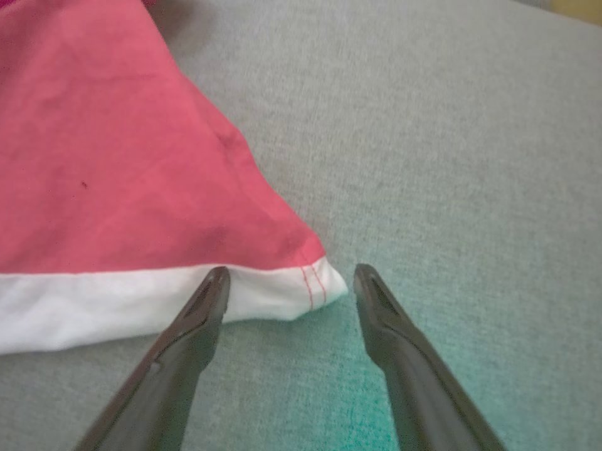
Operator: How far off is the garment at x=42, y=176 from whoever took this picture (m)?
Robot: The depth of the garment at x=42, y=176 is 0.114 m.
Operator: How much more distant from the viewpoint is the spot at x=44, y=19 than the spot at x=284, y=271 (m)?
Robot: Along the optical axis, the spot at x=44, y=19 is offset behind the spot at x=284, y=271 by 0.023 m.
Operator: Determine whether the spot at x=469, y=380 or the spot at x=512, y=233 is closer to the camera.
Robot: Comparing the spot at x=469, y=380 with the spot at x=512, y=233, the nearer to the camera is the spot at x=469, y=380.
Operator: What's the length of the vector from the spot at x=119, y=262 to the garment at x=42, y=176 (m)?
Robot: The vector from the spot at x=119, y=262 to the garment at x=42, y=176 has a length of 0.049 m.
Operator: Camera-to-spot at x=590, y=346 range (m)?
Robot: The range from the camera to the spot at x=590, y=346 is 0.120 m.
Operator: Distance from the spot at x=469, y=380 to the spot at x=44, y=19 (m)?
Robot: As the crow flies, the spot at x=44, y=19 to the spot at x=469, y=380 is 0.221 m.
Operator: Is it more than 0.048 m from the camera to the spot at x=7, y=323? Reply YES or NO.
Robot: YES
Operator: Let me know the depth of the spot at x=119, y=262. (in m)
Robot: Relative to the camera, the spot at x=119, y=262 sits at a depth of 0.104 m.
